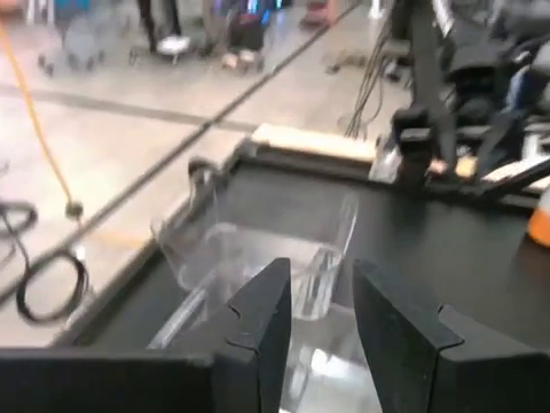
direct distance the surface at (243, 75)–the surface at (80, 247): 9 ft
the surface at (16, 263) distance from viewpoint: 6 ft
viewer distance to the surface at (195, 17): 16 ft
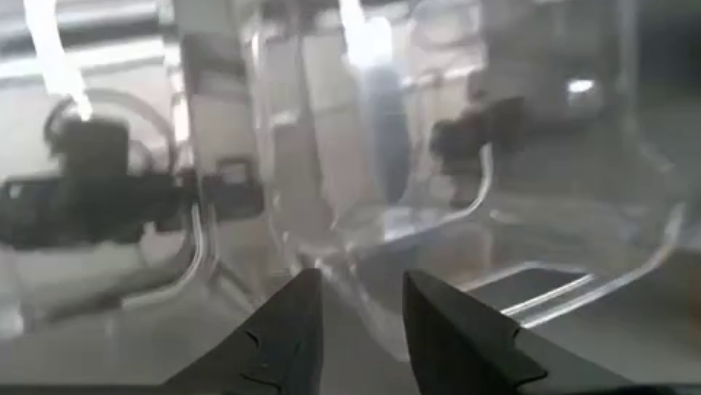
direct distance the surface at (585, 134)–the surface at (8, 60): 1 ft
the surface at (585, 41) distance from viewpoint: 1 ft
viewer distance to the surface at (468, 50): 1 ft
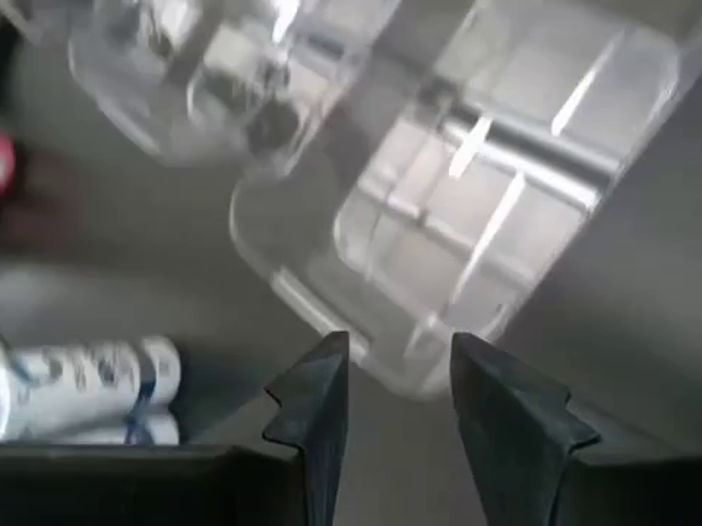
direct distance the surface at (698, 98)–the surface at (503, 377): 1 ft
the surface at (383, 259) distance from viewpoint: 1 ft
viewer distance to the surface at (698, 98): 1 ft
